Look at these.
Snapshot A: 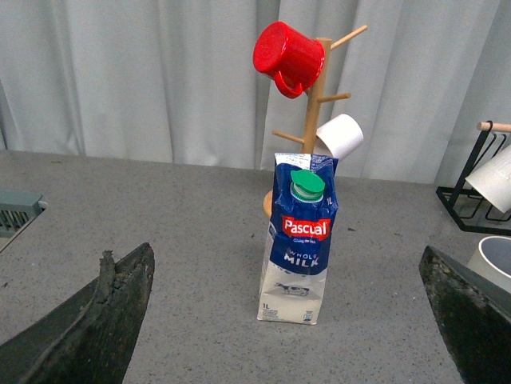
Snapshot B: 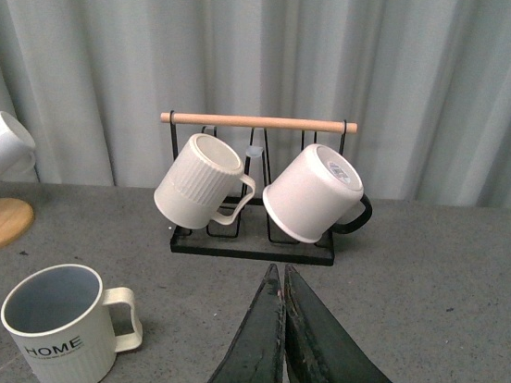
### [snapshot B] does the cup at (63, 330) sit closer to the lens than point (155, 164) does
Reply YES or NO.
YES

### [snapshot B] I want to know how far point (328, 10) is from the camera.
~51.5 cm

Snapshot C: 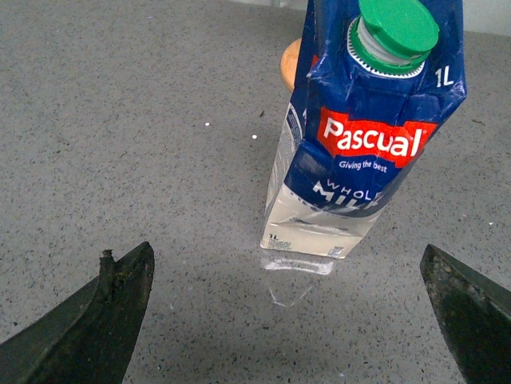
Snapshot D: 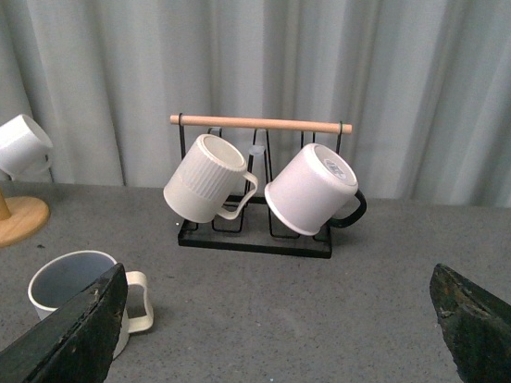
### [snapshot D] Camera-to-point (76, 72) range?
~57.5 cm

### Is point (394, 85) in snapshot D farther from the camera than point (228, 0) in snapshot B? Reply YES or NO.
YES

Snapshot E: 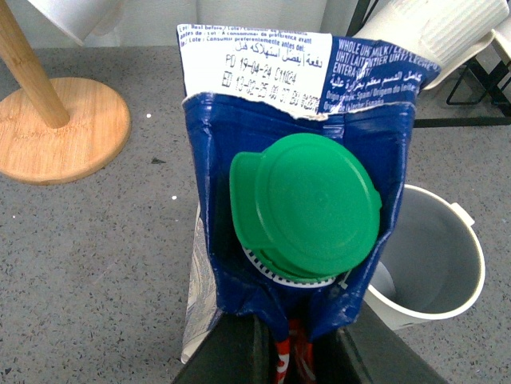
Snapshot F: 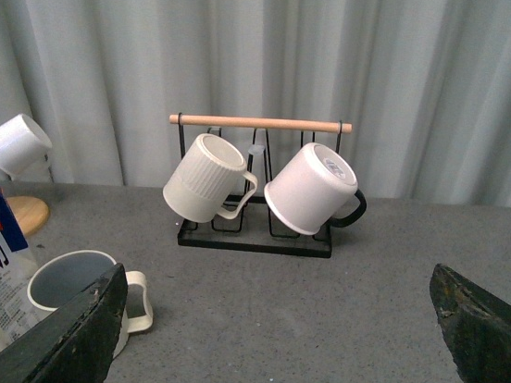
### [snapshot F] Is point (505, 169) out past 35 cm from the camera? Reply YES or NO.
YES

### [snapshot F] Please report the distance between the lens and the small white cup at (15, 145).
~50.6 cm

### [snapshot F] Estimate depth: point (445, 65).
~59.8 cm

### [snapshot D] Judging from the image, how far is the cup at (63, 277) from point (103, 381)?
~33.5 cm

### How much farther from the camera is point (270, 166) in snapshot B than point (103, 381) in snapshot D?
50.3 cm

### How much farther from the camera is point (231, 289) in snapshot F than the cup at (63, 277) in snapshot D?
10.0 cm

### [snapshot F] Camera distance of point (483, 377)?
~8.2 cm

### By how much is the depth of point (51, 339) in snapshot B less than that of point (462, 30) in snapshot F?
28.8 cm

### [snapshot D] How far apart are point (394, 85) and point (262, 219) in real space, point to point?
~30.7 cm

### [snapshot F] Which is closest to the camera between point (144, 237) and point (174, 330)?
Point (174, 330)

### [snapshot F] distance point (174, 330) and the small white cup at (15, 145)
~34.6 cm

